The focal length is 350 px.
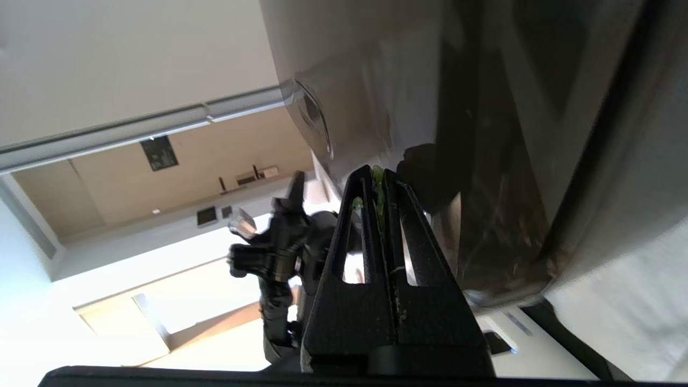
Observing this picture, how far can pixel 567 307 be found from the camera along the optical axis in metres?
0.344

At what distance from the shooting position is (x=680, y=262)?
23.7cm
